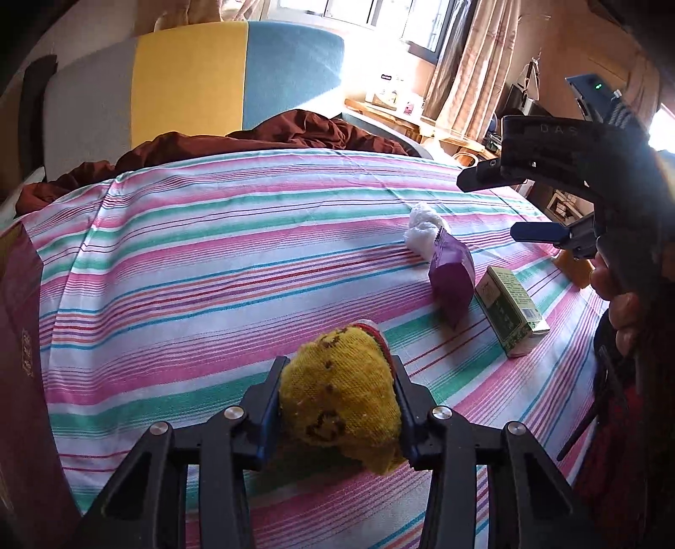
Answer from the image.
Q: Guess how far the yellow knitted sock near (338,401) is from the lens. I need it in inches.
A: Its depth is about 3.2 inches.
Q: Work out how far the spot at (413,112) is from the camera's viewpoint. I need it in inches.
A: Roughly 42.6 inches from the viewpoint.
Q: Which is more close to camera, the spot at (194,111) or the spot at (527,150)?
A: The spot at (527,150), by the look of it.
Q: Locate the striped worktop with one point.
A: (211,262)
